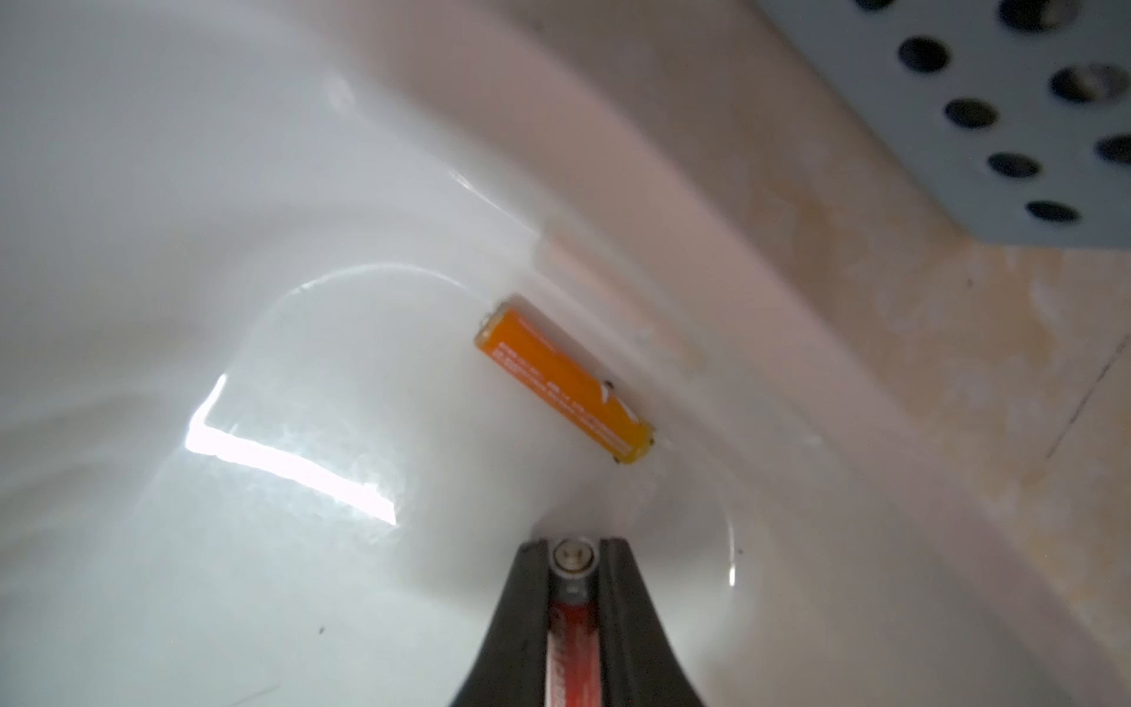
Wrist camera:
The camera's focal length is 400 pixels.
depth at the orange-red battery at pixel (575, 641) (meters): 0.083
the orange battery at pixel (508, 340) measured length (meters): 0.045
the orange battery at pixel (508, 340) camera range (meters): 0.078
